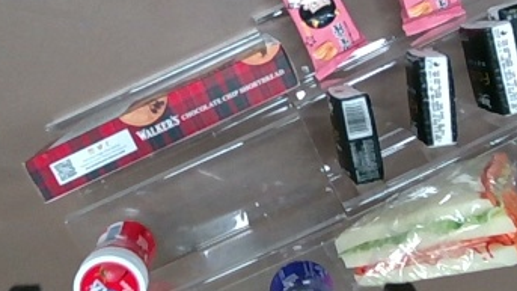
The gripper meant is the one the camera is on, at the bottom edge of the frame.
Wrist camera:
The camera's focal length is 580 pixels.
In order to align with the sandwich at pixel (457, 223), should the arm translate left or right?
I'm going with right.
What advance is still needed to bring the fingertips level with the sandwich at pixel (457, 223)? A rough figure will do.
The sandwich at pixel (457, 223) is 8 in ahead.
